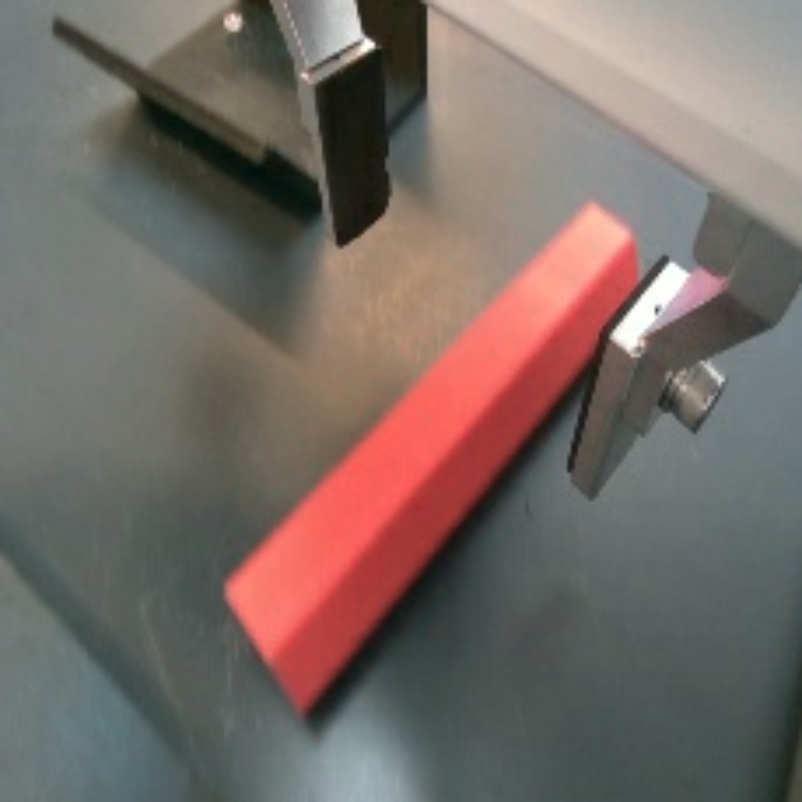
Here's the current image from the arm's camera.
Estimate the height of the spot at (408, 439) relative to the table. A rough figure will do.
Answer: About 3 centimetres.
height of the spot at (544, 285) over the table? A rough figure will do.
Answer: About 3 centimetres.
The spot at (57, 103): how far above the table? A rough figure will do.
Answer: About 0 centimetres.
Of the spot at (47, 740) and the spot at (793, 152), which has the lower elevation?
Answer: The spot at (47, 740).
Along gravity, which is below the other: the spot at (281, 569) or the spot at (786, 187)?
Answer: The spot at (281, 569).
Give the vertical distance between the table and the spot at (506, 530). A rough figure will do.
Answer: About 0 centimetres.
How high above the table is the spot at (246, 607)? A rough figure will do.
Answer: About 3 centimetres.
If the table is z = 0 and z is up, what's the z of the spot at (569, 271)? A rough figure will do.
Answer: About 3 centimetres.
